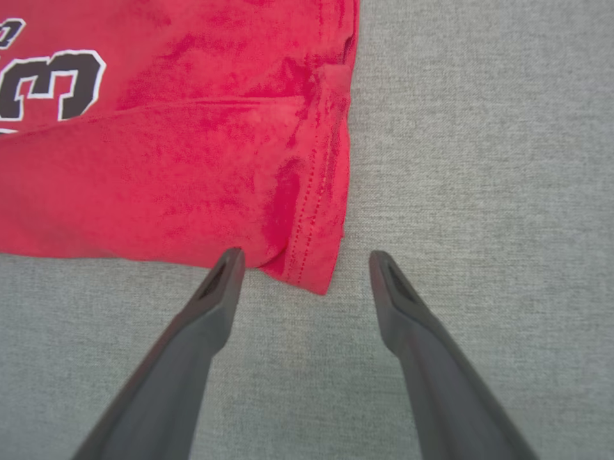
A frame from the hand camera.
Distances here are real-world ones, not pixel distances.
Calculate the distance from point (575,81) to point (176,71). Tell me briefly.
0.189 meters

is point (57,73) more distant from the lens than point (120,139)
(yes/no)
yes

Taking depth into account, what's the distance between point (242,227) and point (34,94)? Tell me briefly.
Around 0.161 meters, point to point.

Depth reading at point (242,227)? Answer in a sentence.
That's 0.136 meters.

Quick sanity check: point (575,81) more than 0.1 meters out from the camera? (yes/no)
yes

